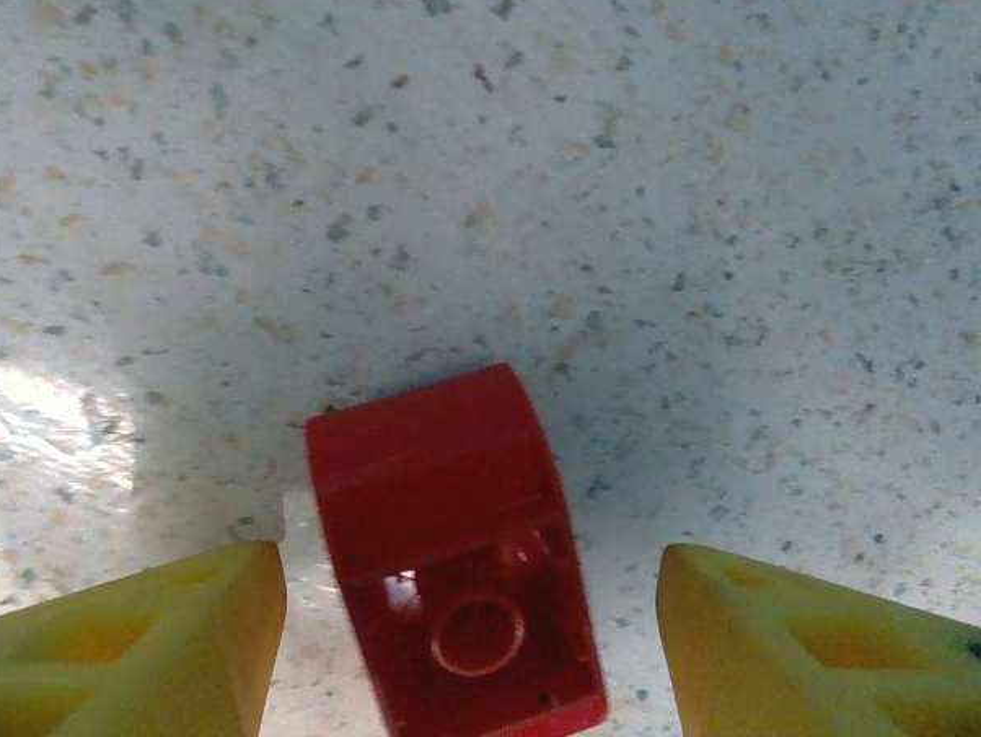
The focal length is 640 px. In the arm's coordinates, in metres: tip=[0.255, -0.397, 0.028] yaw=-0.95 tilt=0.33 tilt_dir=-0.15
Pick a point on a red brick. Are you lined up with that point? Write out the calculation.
Red brick: at (452, 542)
Where the gripper would land: (468, 577)
Error right in the picture ≈ -0.003 m
Error up in the picture ≈ 0.010 m
Picture right, in the arm's axes = (cos(yaw), sin(yaw)) = (cos(-0.95), sin(-0.95)) = (0.582, -0.813)
Picture up, in the arm's axes = (-sin(yaw), cos(yaw)) = (0.813, 0.582)
Move = error right · picture right + error up · picture up = -0.003 · (0.582, -0.813) + 0.010 · (0.813, 0.582) = (0.006, 0.008) m
New position = tip + move = (0.255, -0.397) + (0.006, 0.008) = (0.261, -0.389) m
Length of the move = √(0.006² + 0.008²) = 0.010 m
Lined up (within 0.02 m)? 0.010 < 0.02, so yes
